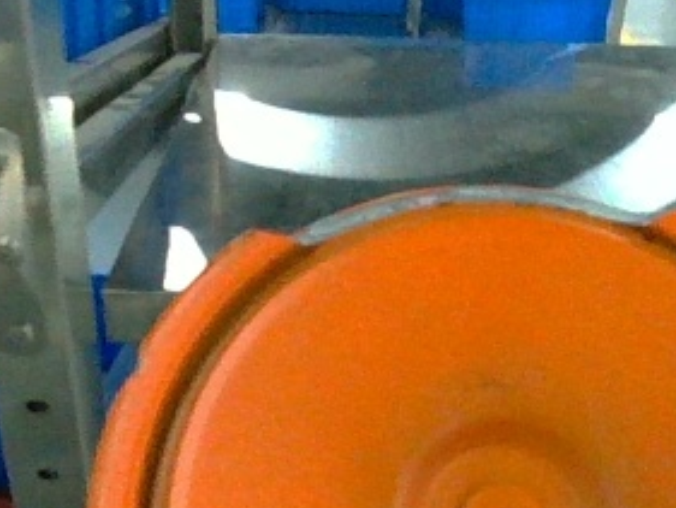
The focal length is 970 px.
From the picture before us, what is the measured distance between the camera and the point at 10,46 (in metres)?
0.435

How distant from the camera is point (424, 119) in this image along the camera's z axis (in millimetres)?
897

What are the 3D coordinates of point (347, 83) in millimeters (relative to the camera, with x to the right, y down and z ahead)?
(9, -171, 997)

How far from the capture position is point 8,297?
0.489 m

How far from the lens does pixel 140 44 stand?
95.3cm

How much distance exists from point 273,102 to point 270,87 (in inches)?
1.76

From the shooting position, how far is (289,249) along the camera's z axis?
0.229ft

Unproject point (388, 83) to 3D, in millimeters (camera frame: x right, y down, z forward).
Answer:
(50, -171, 1001)

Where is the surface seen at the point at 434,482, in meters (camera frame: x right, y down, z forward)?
(0.007, 0.017, 0.069)

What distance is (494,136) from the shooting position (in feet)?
2.817

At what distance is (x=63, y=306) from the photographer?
1.626 ft

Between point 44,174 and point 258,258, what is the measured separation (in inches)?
16.54

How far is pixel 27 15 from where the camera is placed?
431 mm

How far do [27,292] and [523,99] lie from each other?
23.72 inches

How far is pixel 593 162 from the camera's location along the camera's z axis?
80.7 cm
